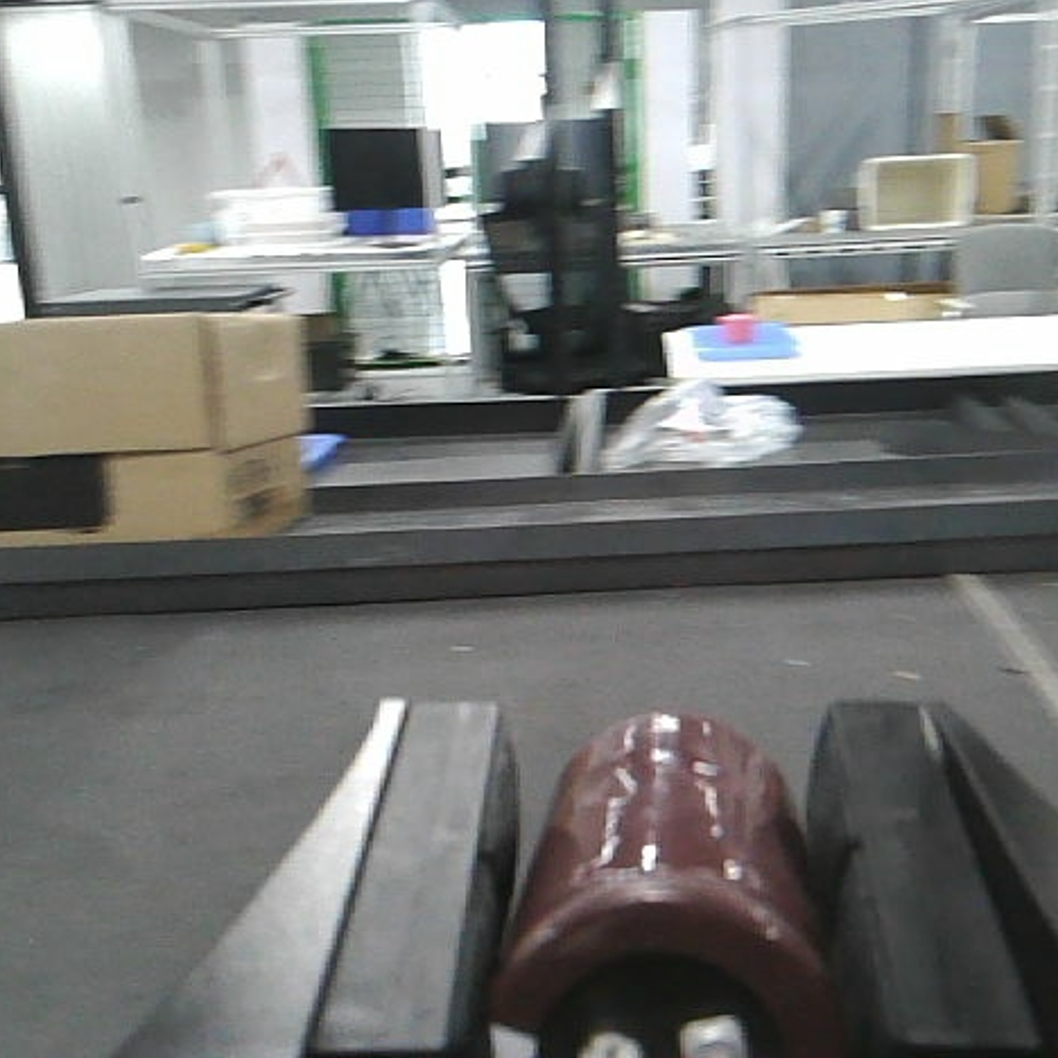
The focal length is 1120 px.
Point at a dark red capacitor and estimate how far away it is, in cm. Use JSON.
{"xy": [670, 853], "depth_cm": 9.2}
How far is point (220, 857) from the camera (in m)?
0.723
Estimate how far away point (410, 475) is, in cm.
169.4
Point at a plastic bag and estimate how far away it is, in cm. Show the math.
Pixel: (690, 423)
Edges: (625, 426), (797, 418)
Apparent size = √((797 − 625)² + (426 − 418)²) = 172 px
Actual size ≈ 26.8 cm
Depth = focal length × actual size ÷ apparent size = 1120 × 26.8 ÷ 172 = 174.5 cm
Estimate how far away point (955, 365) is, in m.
2.067
